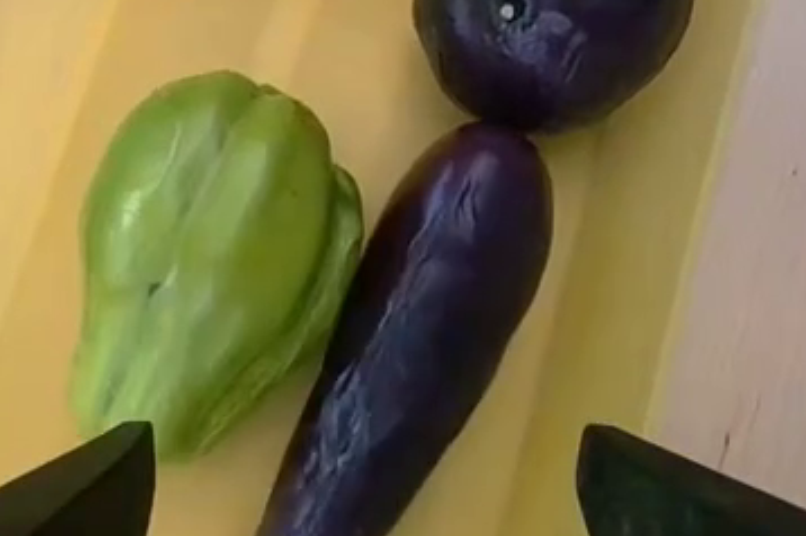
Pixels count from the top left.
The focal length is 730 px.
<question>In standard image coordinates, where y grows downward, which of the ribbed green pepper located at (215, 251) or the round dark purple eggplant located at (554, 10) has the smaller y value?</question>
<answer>the round dark purple eggplant</answer>
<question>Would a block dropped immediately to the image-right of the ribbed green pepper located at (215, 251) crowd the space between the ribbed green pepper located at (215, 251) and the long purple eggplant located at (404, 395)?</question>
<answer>yes</answer>
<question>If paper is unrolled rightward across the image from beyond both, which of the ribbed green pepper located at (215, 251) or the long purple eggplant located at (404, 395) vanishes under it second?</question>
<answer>the long purple eggplant</answer>
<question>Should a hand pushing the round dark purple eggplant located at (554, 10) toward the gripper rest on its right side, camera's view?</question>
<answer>yes</answer>
